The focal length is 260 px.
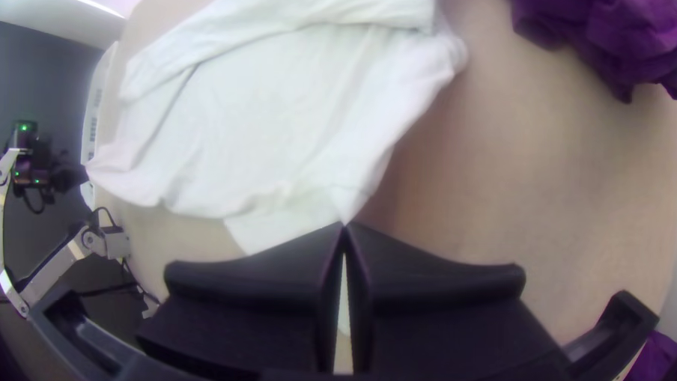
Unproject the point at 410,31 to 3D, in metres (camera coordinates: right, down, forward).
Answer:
(0.060, -0.132, 0.179)

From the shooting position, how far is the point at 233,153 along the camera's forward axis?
265 mm

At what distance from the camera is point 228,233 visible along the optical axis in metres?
0.275

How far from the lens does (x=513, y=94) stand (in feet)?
0.524

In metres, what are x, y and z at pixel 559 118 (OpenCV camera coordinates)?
(0.180, -0.052, 0.145)

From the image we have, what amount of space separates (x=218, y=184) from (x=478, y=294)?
28.9cm

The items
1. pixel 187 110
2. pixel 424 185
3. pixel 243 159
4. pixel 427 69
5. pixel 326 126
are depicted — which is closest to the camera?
pixel 427 69

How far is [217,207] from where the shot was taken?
10.85 inches

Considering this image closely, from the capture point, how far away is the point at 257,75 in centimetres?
24.8

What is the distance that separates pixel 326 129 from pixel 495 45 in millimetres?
168

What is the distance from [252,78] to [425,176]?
20.5 centimetres

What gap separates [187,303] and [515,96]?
229mm

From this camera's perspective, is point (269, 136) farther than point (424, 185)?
Yes

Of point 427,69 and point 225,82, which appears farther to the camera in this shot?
point 225,82

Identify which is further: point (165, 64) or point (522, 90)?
point (165, 64)

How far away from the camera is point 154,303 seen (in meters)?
0.377

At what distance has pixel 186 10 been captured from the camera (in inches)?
12.42

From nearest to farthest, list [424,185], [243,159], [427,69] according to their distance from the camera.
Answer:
[427,69], [424,185], [243,159]

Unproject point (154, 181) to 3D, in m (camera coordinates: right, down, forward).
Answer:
(-0.286, -0.005, 0.327)

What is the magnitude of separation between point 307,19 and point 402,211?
19.9 cm

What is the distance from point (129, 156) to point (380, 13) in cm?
50.7

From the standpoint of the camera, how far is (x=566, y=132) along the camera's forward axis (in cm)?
14.3

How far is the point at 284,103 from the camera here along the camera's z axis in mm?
237
